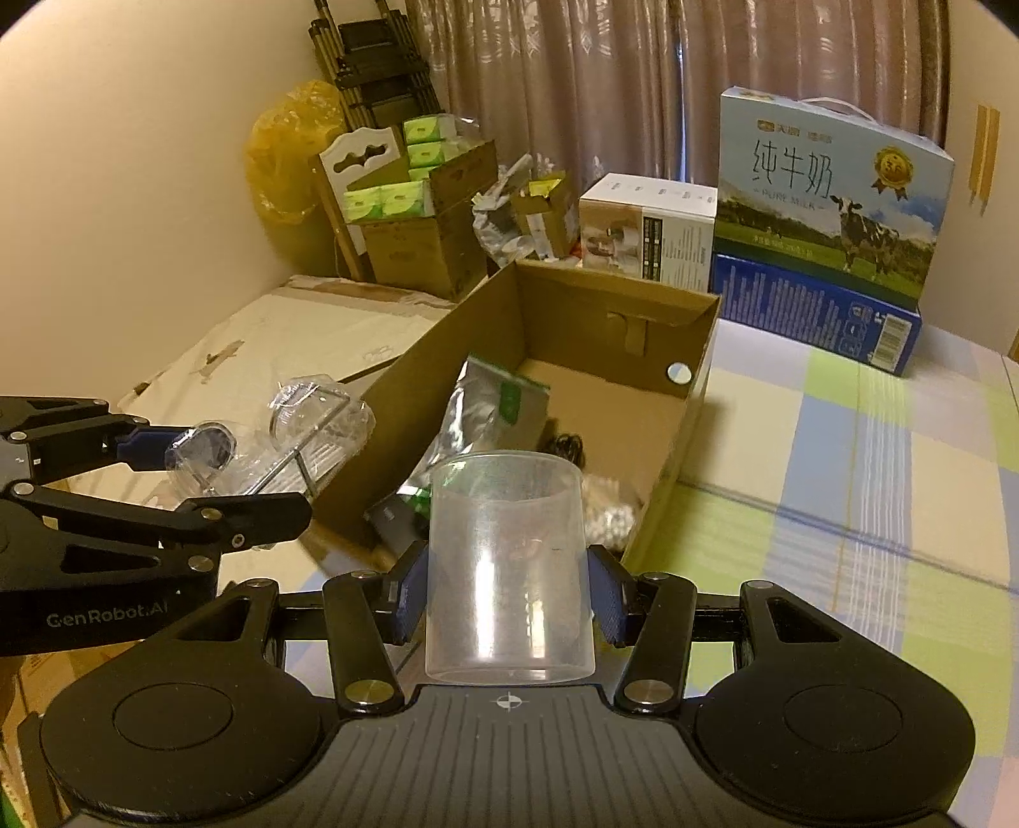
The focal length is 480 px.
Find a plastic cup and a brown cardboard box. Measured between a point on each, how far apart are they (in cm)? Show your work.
Plastic cup: at (507, 553), depth ≈ 12.4 cm
Brown cardboard box: at (549, 220), depth ≈ 108.9 cm
Difference across the image ≈ 59.2 cm
Depth difference = 108.9 - 12.4 = 96.5 cm
Straight-line distance = sqrt(difference across the image^2 + depth difference^2) = sqrt(59.2^2 + 96.5^2) = 113.2 cm
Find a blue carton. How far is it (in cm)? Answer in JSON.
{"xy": [765, 297], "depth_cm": 50.1}
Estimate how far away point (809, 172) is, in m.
0.367
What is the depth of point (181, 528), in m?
0.107
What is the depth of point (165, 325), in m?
1.213
